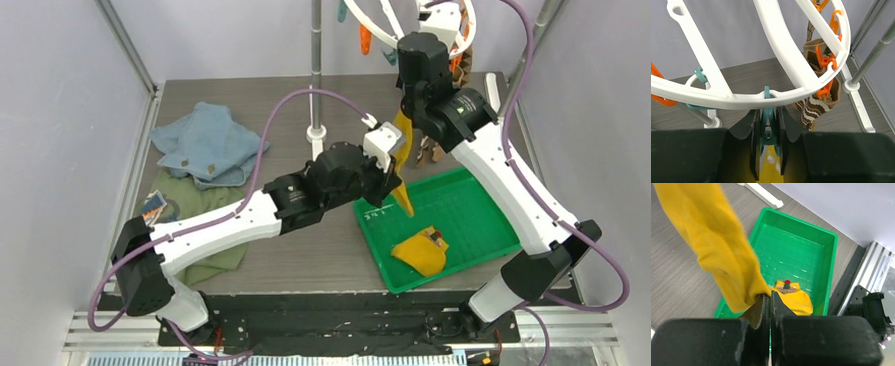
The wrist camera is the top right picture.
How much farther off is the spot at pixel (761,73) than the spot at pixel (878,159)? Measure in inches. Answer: 23.6 in.
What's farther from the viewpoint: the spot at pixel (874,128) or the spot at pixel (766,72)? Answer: The spot at pixel (766,72).
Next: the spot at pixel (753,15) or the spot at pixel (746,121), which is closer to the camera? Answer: The spot at pixel (746,121).
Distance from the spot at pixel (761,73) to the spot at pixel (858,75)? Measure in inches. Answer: 14.2 in.
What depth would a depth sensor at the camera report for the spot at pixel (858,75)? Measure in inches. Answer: 19.2 in.
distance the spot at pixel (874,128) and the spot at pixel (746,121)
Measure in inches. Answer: 22.2 in.
